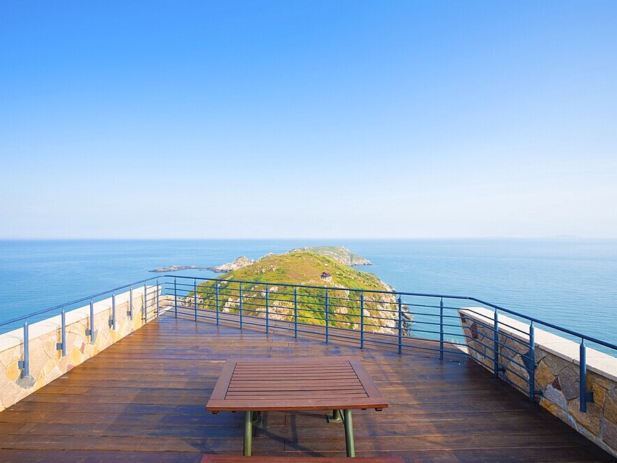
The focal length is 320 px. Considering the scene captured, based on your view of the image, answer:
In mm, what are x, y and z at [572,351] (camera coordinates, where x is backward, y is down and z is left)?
(-3193, 1191, -2594)

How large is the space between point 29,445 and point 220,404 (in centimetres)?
188

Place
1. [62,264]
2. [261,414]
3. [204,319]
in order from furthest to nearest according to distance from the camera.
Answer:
[62,264] > [204,319] > [261,414]

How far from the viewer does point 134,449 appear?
258 cm

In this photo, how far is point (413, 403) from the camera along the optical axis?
3462 millimetres

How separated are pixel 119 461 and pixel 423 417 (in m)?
2.72

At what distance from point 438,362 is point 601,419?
216 cm

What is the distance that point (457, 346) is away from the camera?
17.7 ft

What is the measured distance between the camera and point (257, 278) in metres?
35.8

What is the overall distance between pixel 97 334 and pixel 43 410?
1.90m

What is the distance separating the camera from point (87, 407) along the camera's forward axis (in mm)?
3287

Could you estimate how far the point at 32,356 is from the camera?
3.65 m

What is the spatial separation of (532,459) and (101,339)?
5.81 meters

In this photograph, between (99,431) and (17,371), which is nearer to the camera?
(99,431)

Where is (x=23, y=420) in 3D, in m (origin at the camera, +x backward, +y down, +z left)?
(-3.03, 1.88, 2.83)

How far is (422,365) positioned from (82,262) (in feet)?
307

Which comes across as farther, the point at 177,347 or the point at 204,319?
the point at 204,319

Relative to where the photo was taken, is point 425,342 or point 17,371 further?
point 425,342

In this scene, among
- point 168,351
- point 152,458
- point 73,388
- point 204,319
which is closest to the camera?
point 152,458

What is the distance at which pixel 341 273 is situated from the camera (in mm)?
45626

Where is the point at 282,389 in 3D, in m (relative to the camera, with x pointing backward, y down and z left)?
(-2.57, 1.29, 0.21)

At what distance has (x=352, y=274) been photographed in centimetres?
4970

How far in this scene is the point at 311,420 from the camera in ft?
10.2
